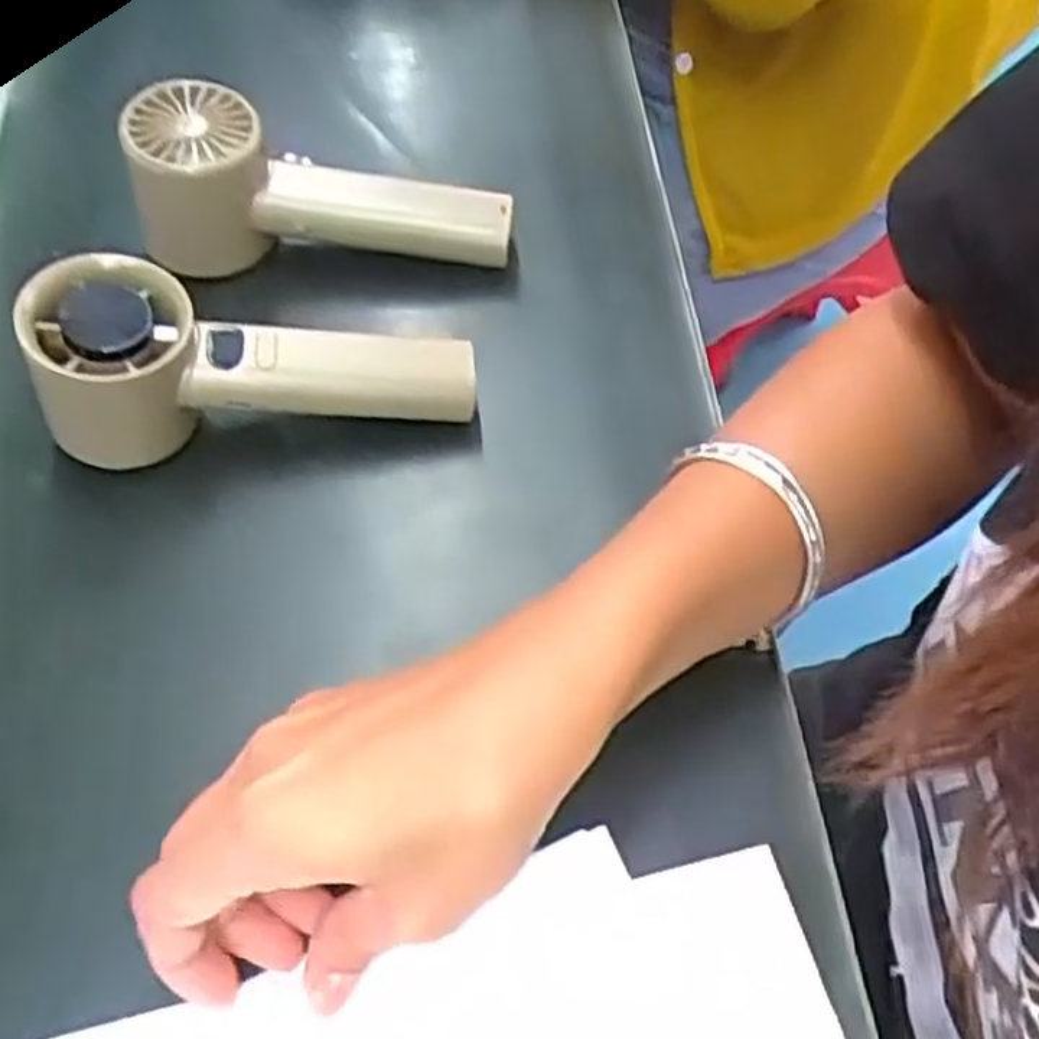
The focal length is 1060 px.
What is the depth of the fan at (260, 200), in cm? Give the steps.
Opposite edges: (135, 200), (513, 200)
Real span ≈ 16.3 cm
Span in pixels = 513 - 135 = 378 px
Distance = focal length · real span / span in pixels = 1060 · 16.3 / 378 = 45.7 cm
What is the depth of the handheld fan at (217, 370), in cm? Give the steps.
Opposite edges: (40, 405), (472, 344)
Real span ≈ 16.4 cm
Span in pixels = √((472 - 40)² + (405 - 344)²) = 436 px
Distance = focal length · real span / span in pixels = 1060 · 16.4 / 436 = 39.9 cm
